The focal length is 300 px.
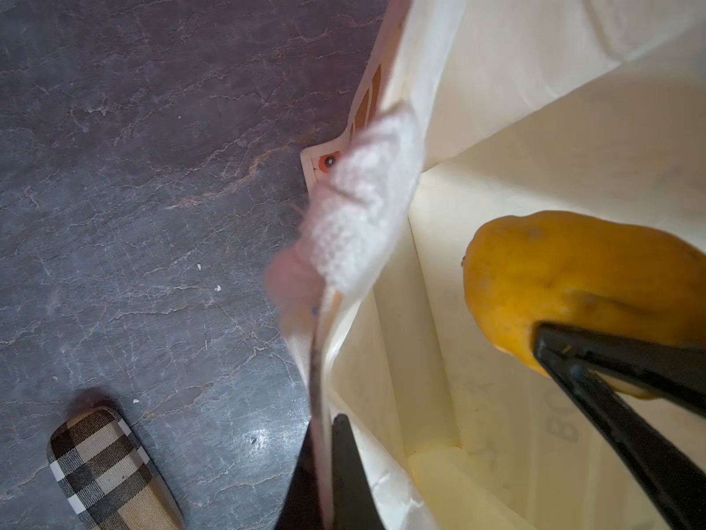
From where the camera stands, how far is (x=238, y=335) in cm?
30.8

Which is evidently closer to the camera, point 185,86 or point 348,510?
point 348,510

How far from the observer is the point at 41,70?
0.280 metres

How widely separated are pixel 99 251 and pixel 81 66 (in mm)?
184

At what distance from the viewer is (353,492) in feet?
0.218

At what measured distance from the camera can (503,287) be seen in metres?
0.127

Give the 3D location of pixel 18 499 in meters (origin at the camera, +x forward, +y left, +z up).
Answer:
(0.270, 0.336, -0.221)

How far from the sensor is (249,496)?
0.307m

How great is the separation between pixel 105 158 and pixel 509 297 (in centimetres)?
38.0

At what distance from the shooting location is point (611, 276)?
11.1 centimetres

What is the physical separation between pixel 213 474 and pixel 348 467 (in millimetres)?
315

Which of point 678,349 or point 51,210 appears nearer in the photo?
point 678,349

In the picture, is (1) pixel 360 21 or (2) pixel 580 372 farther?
(1) pixel 360 21

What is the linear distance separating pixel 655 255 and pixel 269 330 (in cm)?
28.8

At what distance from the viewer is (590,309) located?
11.2cm

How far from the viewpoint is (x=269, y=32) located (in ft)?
1.046

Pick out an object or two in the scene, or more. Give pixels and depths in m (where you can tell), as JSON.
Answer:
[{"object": "handle", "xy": [365, 202]}, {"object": "yellow-orange fruit", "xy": [595, 284], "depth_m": 0.112}]

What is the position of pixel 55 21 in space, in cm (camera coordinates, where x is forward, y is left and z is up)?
(28.3, 31.3, 23.9)
